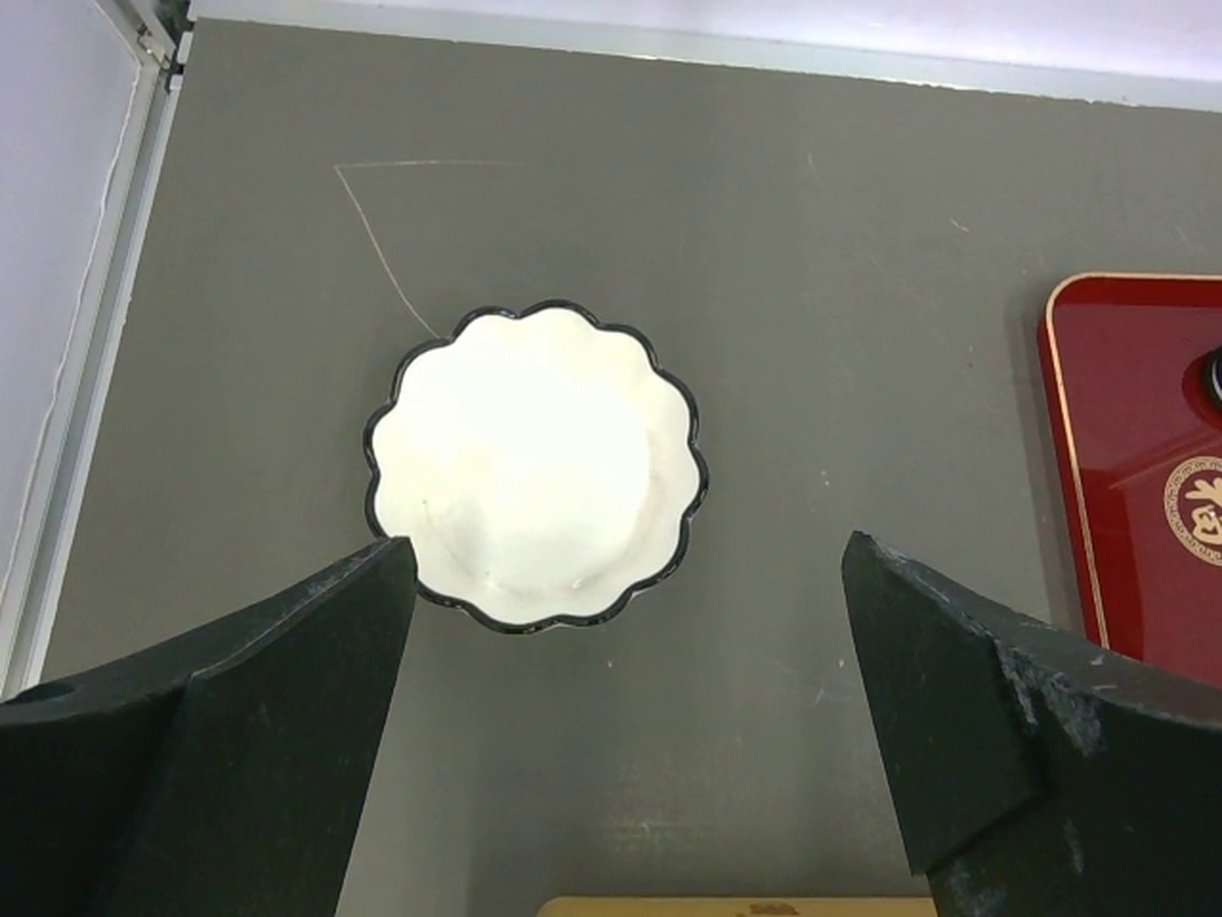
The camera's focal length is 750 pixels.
I need the width of the white scalloped dish. Measure in centimetres. Number only.
Answer:
13.4
What's the camera depth reading for the red tray? Measure in centimetres. Number only.
Answer:
38.8
Not the pixel distance, the real one: how far is the white scalloped dish located at column 537, row 463 from the red tray located at column 1127, row 342? Measure in centimetres. Number only.
Answer:
31.4
